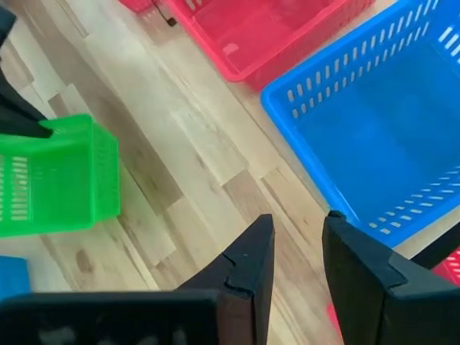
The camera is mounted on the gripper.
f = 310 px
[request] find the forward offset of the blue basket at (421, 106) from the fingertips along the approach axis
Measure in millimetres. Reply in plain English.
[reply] Along where the gripper points, the separation between its tips and the blue basket at (421, 106) is 133mm.
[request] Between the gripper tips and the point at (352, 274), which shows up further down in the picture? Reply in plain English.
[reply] In the picture, the point at (352, 274) appears further down.
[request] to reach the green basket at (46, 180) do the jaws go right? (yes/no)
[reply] No.
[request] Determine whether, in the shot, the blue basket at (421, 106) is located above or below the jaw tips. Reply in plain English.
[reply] In the shot, the blue basket at (421, 106) is above the jaw tips.
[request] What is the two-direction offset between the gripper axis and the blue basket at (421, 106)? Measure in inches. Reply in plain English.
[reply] The in-plane displacement from the gripper axis to the blue basket at (421, 106) amounts to 3.9in right and 0.9in up.
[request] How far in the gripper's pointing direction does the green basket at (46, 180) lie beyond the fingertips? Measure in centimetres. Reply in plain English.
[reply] The forward offset of the green basket at (46, 180) from the gripper's fingertips along the approach axis is 27.0cm.
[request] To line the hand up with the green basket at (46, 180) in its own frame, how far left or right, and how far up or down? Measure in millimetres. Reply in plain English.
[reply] To line the gripper up with the green basket at (46, 180) in its own frame, it should move 298mm left and 91mm down.
